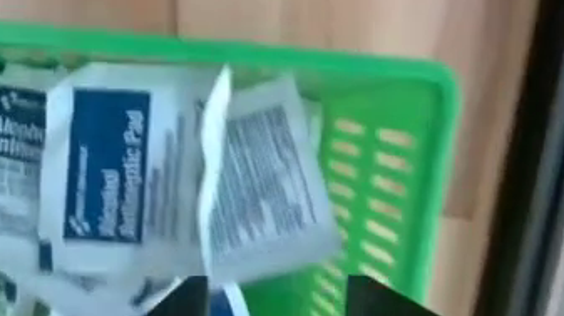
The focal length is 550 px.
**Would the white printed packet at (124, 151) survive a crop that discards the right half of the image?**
yes

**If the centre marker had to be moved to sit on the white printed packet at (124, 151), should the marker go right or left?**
left

